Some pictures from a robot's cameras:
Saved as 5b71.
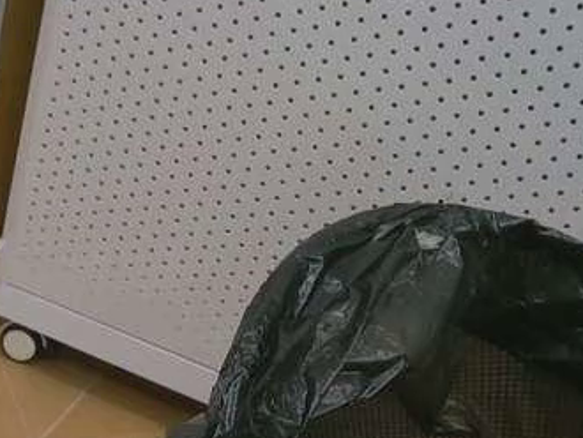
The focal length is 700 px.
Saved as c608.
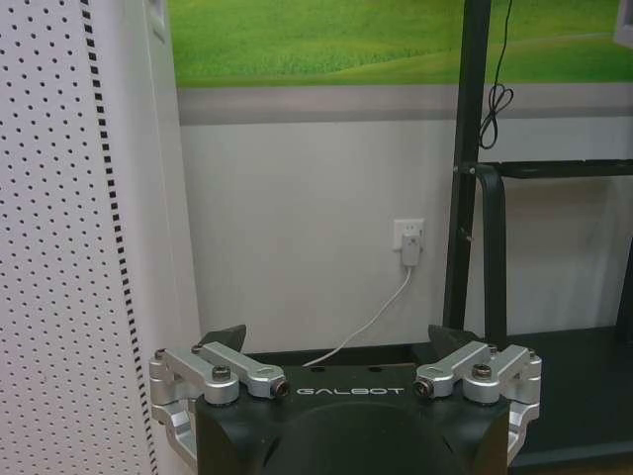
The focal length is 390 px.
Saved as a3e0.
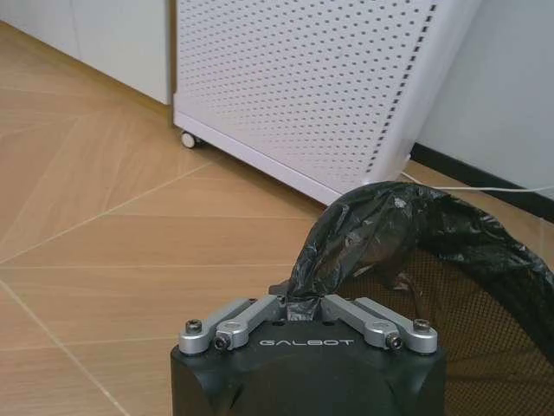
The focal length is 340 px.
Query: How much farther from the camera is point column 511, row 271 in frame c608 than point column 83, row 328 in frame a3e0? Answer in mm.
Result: 625 mm
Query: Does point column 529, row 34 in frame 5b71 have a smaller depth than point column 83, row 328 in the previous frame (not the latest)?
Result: No
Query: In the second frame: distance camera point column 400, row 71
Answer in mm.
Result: 944 mm
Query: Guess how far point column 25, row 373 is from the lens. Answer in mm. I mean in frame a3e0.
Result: 429 mm
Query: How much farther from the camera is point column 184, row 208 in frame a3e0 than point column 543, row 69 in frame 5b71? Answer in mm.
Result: 146 mm
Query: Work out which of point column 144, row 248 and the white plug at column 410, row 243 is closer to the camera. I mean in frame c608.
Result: Point column 144, row 248
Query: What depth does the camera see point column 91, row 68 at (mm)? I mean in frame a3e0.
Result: 1172 mm
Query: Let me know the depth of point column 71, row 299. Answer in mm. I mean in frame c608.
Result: 480 mm
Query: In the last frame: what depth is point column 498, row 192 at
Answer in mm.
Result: 1001 mm
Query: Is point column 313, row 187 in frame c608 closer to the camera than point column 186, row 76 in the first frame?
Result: No
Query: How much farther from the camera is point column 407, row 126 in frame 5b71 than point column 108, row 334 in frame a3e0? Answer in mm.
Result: 129 mm
